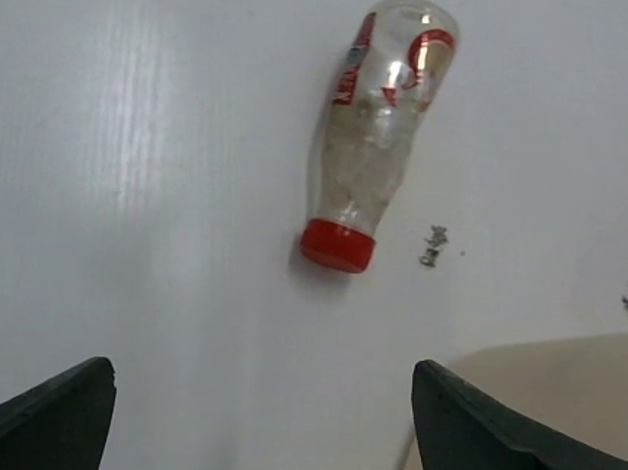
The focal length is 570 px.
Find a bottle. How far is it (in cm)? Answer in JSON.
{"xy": [401, 54], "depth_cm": 30.2}
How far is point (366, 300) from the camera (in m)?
0.34
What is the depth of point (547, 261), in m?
0.39
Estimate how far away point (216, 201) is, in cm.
31.9
